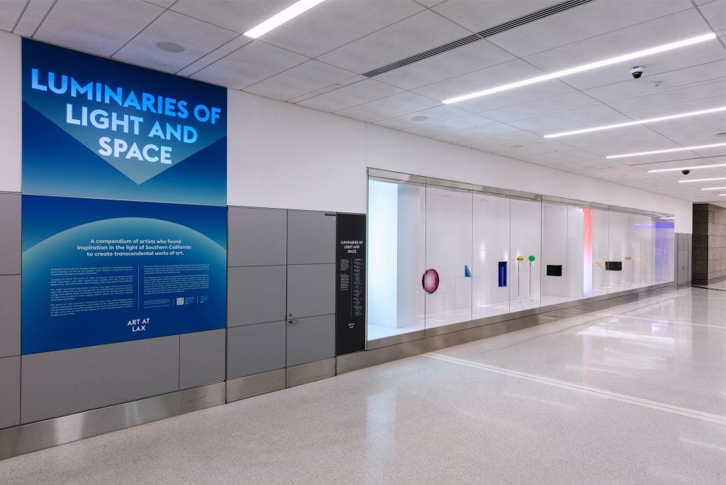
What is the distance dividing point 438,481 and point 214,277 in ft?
11.4

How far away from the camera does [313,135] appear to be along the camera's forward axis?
6738mm

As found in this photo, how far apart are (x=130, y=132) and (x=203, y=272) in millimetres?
1792

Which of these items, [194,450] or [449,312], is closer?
[194,450]

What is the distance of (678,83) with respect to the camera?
18.3ft

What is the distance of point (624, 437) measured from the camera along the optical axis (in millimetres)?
4758

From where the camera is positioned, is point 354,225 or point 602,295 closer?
point 354,225

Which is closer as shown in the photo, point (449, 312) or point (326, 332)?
point (326, 332)

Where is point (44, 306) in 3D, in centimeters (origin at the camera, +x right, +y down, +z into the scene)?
(-316, 63, 447)

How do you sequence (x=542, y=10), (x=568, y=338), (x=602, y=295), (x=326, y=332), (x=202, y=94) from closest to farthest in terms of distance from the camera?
(x=542, y=10)
(x=202, y=94)
(x=326, y=332)
(x=568, y=338)
(x=602, y=295)

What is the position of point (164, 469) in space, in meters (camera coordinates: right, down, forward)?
(-1.78, 2.03, 4.05)

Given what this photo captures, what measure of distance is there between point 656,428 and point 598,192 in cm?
1046

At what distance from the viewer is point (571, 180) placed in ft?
41.9

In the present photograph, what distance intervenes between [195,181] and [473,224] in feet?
24.0

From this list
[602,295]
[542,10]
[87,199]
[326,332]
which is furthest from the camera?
[602,295]

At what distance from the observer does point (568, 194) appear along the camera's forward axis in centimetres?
1258

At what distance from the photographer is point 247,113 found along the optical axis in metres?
6.01

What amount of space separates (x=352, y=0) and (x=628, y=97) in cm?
448

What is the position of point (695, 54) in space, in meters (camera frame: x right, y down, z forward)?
(3.47, -1.96, 4.71)

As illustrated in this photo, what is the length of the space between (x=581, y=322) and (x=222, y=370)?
9.74 meters

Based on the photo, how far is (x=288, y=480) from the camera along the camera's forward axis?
12.6ft

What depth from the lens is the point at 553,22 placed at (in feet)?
13.1

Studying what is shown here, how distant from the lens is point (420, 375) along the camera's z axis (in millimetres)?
6922
